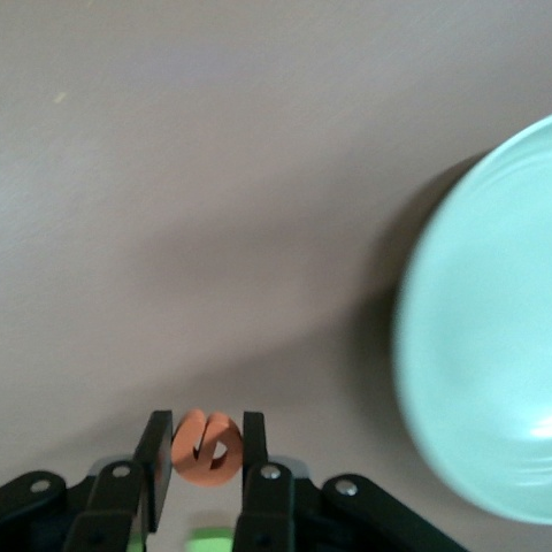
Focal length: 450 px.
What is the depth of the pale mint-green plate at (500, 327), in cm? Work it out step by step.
Actual size ≈ 17.4 cm
Edges: (499, 147), (499, 513)
Apparent size = 513 − 147 = 366 px
Depth = focal length × actual size ÷ apparent size = 450 × 17.4 ÷ 366 = 21.4 cm
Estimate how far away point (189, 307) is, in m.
0.204
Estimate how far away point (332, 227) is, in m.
0.207
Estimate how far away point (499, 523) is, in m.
0.243
